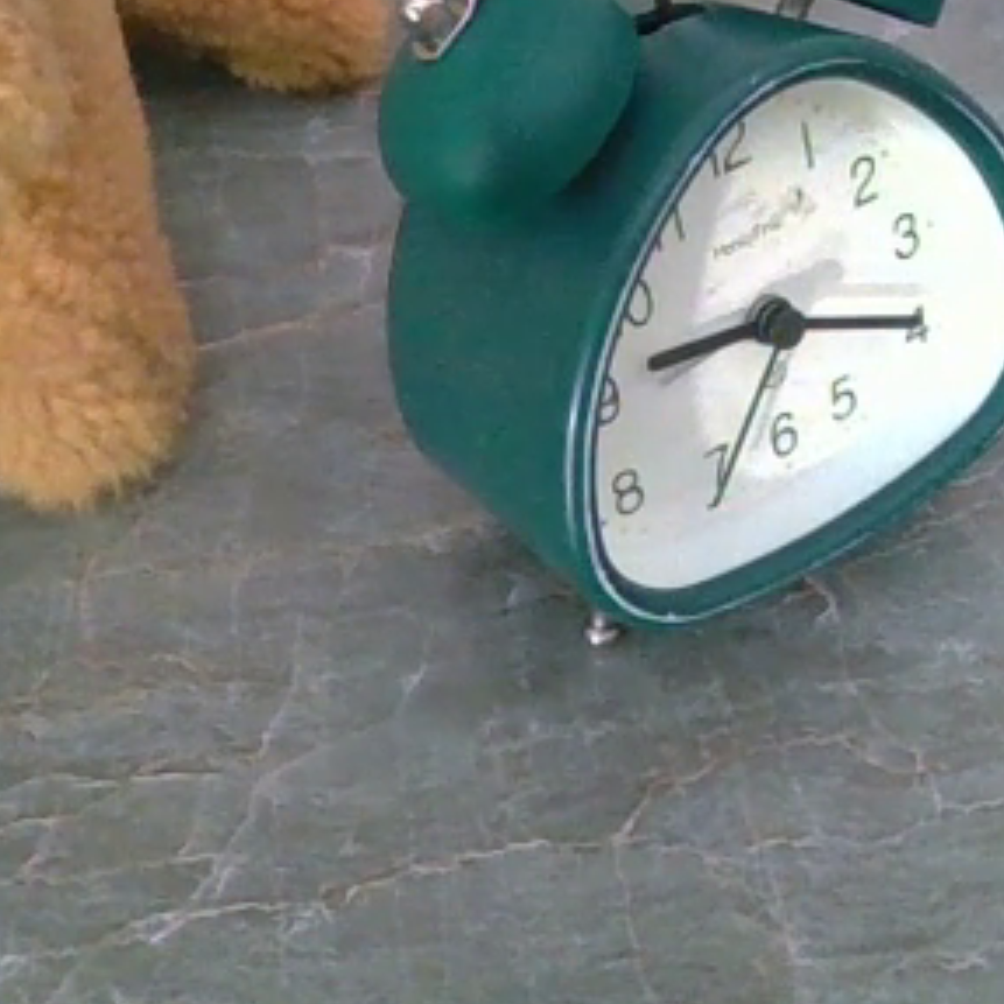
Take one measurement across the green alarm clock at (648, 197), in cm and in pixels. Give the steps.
Physical span ~ 8.2 cm
Opposite edges: (389, 293), (953, 84)
Span in pixels = sqrt((953 - 389)**2 + (293 - 84)**2) = 601 px
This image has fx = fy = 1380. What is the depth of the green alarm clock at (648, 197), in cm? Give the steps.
Distance = focal length * physical span / span in pixels = 1380 * 8.2 / 601 = 18.8 cm
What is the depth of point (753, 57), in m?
0.168
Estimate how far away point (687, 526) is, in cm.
18.9
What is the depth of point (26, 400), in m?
0.227
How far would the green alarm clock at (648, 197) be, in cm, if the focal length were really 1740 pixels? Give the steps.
Distance = focal length * physical span / span in pixels = 1740 * 8.2 / 601 = 23.7 cm
